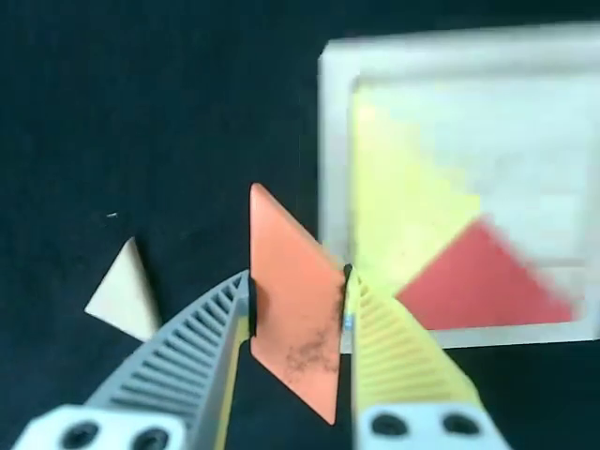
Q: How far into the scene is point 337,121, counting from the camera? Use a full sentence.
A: From the lens, point 337,121 is about 6.2 in away.
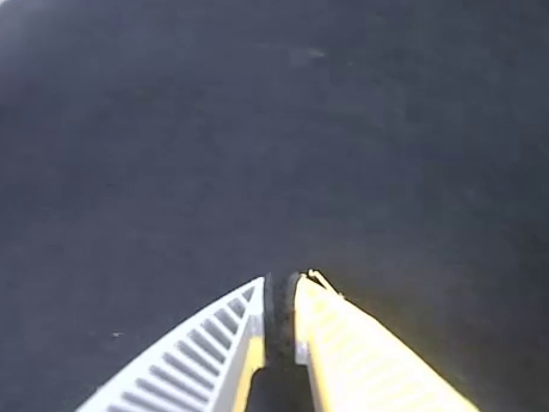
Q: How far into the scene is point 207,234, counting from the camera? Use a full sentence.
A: From the lens, point 207,234 is about 5.2 in away.
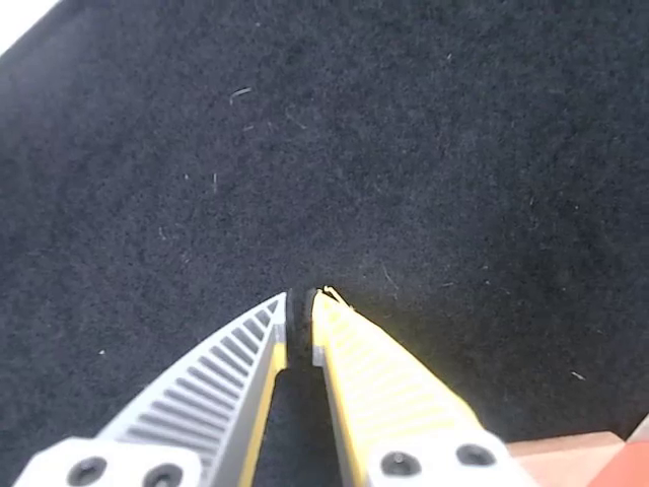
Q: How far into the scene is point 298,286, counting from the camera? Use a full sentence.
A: From the lens, point 298,286 is about 5.3 in away.
